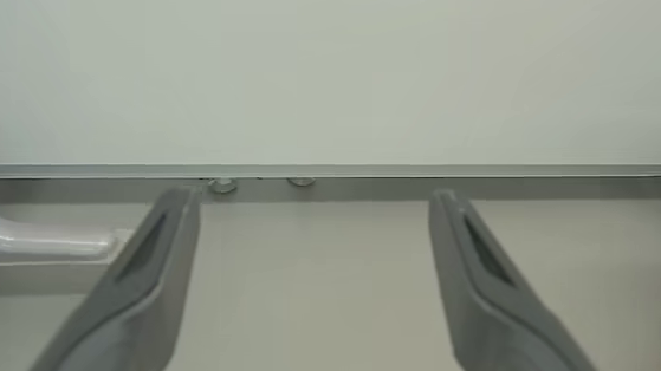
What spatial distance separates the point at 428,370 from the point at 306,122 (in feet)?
0.96

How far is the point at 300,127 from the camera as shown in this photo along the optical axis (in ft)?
2.14

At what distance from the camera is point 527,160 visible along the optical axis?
73.6 cm

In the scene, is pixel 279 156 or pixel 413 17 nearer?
pixel 413 17

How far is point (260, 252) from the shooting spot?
68.5 centimetres

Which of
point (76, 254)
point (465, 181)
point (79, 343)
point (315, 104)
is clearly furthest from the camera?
point (465, 181)

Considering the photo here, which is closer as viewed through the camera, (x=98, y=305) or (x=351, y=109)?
(x=98, y=305)

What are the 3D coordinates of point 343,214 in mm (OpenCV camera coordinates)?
(17, 37, 750)

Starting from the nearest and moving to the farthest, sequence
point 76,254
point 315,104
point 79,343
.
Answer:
1. point 79,343
2. point 76,254
3. point 315,104

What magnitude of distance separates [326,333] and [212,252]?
0.17 meters

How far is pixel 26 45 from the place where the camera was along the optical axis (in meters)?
0.54

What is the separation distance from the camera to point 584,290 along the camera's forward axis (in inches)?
27.47

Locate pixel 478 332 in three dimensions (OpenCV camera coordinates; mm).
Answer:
(21, 21, 85)

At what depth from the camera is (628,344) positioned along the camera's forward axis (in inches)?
25.38

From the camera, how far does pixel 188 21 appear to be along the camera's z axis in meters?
0.55

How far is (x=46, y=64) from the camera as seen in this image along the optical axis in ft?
1.82

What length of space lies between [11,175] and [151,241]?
2.113ft

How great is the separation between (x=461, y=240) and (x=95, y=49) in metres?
0.54

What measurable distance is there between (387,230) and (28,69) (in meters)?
0.45

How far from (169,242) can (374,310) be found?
0.57 m

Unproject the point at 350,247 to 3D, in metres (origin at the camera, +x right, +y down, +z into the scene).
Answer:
(0.025, 0.075, 0.706)

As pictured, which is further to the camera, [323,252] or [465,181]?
[465,181]

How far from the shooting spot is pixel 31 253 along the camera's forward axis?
53.9 cm
